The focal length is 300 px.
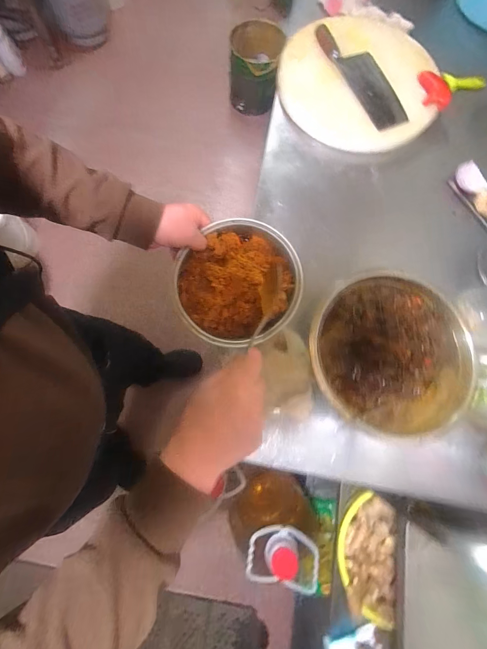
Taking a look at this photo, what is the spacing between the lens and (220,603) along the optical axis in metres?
1.304

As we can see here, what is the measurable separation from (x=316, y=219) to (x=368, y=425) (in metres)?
0.433

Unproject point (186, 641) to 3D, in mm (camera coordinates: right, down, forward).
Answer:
(-213, 1111, 1290)

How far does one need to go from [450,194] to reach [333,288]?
0.444 m

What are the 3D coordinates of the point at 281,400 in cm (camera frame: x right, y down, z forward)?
(6.7, 12.6, 58.0)

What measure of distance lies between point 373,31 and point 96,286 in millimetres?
1421

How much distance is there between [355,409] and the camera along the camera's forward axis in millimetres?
570

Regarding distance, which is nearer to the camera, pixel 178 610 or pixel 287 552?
pixel 287 552

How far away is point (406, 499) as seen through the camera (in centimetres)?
64.5

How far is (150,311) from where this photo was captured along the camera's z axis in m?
1.439

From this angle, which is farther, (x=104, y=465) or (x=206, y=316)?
(x=104, y=465)

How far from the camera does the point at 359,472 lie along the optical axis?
1.990 ft

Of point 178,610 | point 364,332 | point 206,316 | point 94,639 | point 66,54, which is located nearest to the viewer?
point 94,639

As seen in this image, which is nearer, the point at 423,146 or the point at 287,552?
the point at 423,146

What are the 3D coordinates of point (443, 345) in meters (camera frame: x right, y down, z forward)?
(0.365, 0.024, 0.570)

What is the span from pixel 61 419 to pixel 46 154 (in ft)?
1.040

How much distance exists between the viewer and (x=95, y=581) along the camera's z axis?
28.6 centimetres

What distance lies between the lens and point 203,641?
1295 millimetres

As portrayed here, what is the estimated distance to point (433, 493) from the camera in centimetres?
61.0

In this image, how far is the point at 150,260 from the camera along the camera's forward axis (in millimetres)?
1415

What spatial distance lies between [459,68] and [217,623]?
2.203 metres

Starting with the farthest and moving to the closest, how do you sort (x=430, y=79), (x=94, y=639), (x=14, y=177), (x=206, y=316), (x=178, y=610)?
(x=178, y=610) > (x=430, y=79) > (x=206, y=316) > (x=14, y=177) > (x=94, y=639)

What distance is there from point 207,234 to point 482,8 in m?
1.129
